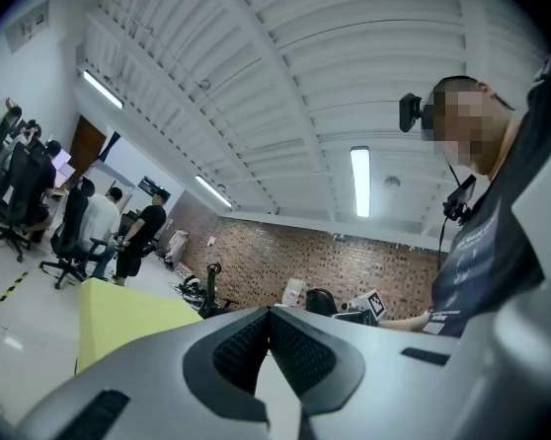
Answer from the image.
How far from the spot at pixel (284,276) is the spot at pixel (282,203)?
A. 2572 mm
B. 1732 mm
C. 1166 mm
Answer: B
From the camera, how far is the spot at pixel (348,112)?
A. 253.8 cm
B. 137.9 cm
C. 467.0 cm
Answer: B
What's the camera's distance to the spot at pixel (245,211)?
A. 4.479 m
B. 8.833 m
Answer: A
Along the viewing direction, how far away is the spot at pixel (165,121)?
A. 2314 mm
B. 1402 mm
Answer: A
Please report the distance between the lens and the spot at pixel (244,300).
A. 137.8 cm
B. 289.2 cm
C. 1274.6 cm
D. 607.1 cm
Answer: B
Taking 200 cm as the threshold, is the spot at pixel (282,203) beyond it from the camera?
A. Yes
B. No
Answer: A
